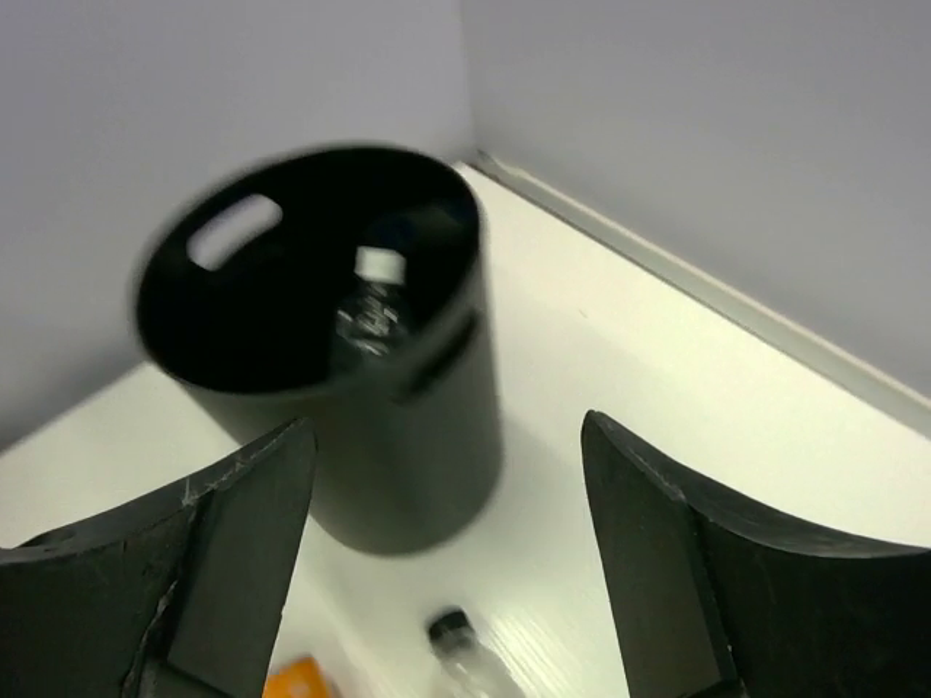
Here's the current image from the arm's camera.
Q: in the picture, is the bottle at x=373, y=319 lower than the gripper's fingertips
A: no
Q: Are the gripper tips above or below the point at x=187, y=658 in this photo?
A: above
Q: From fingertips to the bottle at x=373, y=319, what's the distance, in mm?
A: 264
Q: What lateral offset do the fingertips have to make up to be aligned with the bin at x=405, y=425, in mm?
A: left: 26
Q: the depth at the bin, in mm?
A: 291
